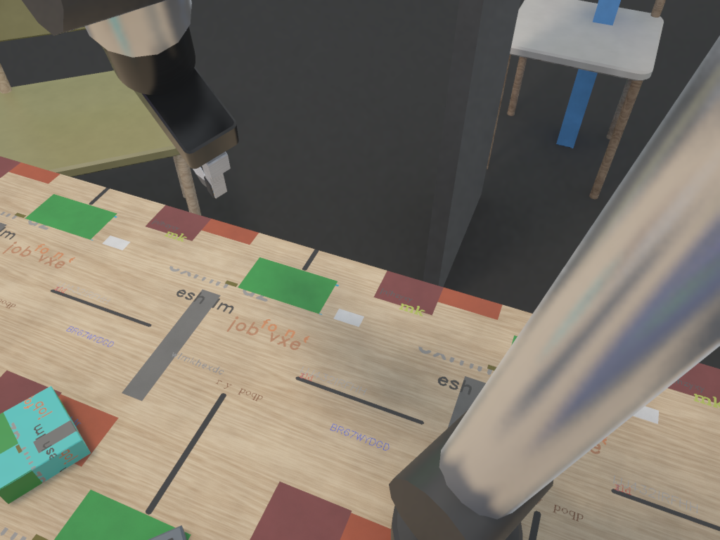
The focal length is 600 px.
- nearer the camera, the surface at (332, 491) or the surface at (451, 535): the surface at (451, 535)
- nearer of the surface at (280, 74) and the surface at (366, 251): the surface at (366, 251)
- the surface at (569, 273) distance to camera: 255 millimeters
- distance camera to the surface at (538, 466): 334 millimeters
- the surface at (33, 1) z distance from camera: 308 millimeters
